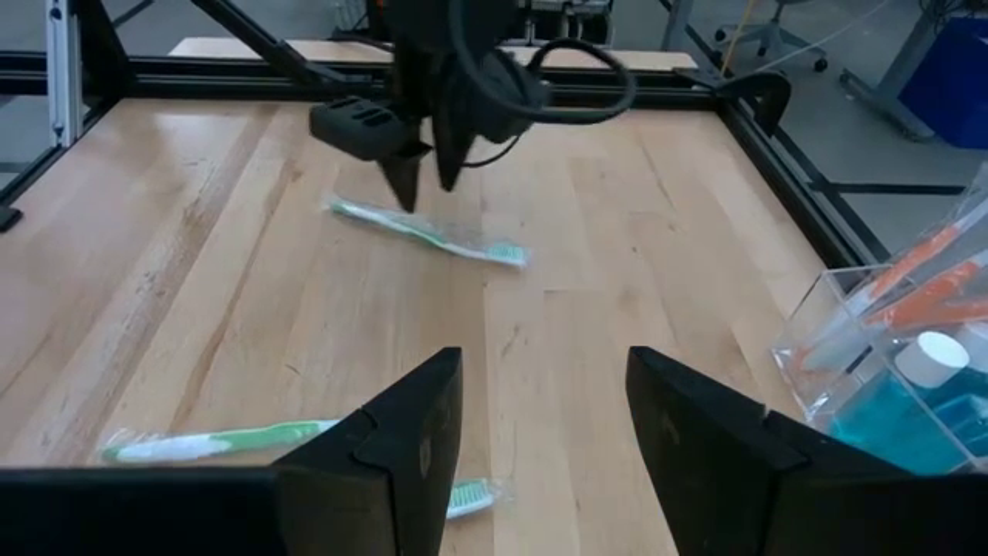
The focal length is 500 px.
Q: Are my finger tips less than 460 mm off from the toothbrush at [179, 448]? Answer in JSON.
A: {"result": true}
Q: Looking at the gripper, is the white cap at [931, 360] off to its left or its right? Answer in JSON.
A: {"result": "right"}
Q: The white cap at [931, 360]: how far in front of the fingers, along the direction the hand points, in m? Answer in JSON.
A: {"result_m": 0.122}
